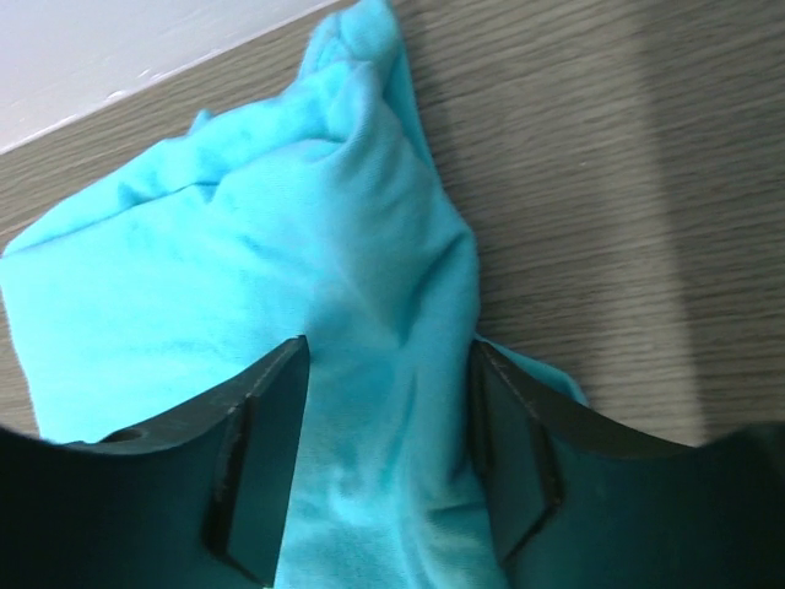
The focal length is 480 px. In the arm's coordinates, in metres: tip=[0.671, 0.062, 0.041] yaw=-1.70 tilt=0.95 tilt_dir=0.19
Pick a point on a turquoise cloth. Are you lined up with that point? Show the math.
Turquoise cloth: pixel (298, 215)
Going straight down, the gripper lands at: (385, 351)
Error right in the image ≈ -0.015 m
Error up in the image ≈ 0.039 m
Image right, in the arm's axes = (cos(yaw), sin(yaw)) = (cos(-1.70), sin(-1.70)) = (-0.129, -0.992)
Image up, in the arm's axes = (-sin(yaw), cos(yaw)) = (0.992, -0.129)
Move = error right × image right + error up × image up = -0.015 × (-0.129, -0.992) + 0.039 × (0.992, -0.129) = (0.041, 0.010) m
New position = tip + move = (0.671, 0.062) + (0.041, 0.010) = (0.712, 0.072) m
Length of the move = √(0.041² + 0.010²) = 0.042 m
Lined up (within 0.02 m)? 0.042 ≥ 0.02, so no
